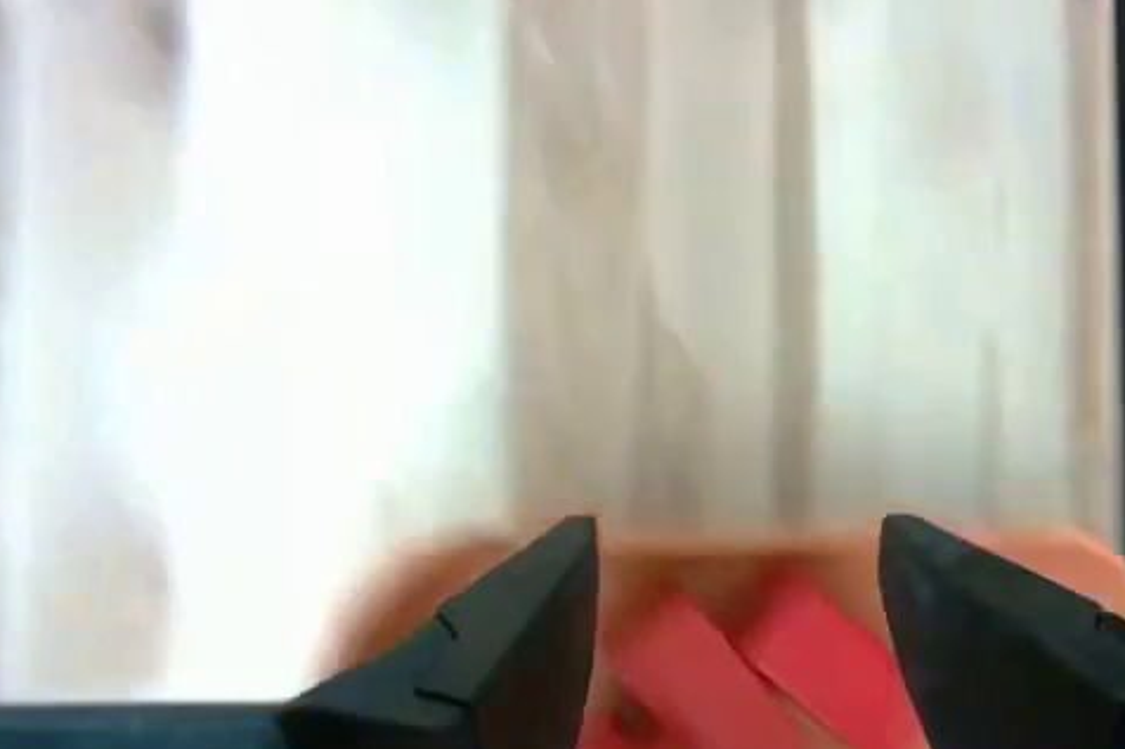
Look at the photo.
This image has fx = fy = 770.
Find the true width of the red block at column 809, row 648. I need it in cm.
The red block at column 809, row 648 is roughly 3.1 cm across.
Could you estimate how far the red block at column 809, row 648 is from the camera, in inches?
The distance between the lens and the red block at column 809, row 648 is 8.9 in.
